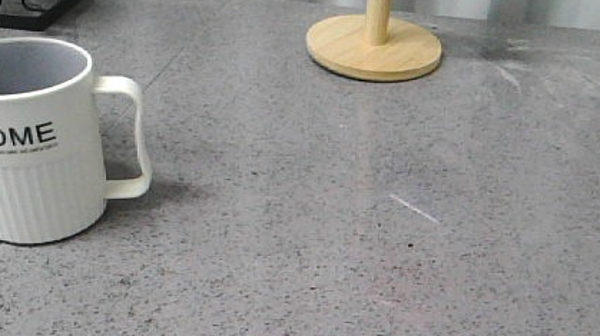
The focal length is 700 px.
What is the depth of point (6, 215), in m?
0.401
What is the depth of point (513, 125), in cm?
56.1
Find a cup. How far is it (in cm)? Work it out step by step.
Pixel: (56, 193)
Endpoints: (18, 37), (84, 228)
Size in pixels = sqrt((84 - 18)^2 + (228 - 37)^2) = 202 px
Physical size ≈ 11.5 cm
Depth = focal length * physical size / size in pixels = 700 * 11.5 / 202 = 39.9 cm
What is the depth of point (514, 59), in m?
0.668
